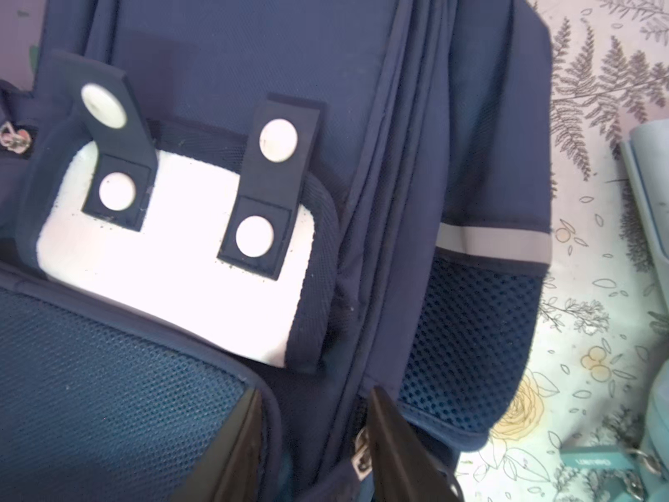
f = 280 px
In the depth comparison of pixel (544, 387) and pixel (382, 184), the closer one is pixel (382, 184).
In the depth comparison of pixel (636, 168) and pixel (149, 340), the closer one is pixel (149, 340).
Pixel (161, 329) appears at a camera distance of 10.0 cm.
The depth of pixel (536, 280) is 11.2 cm.
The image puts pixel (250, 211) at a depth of 10.1 cm.
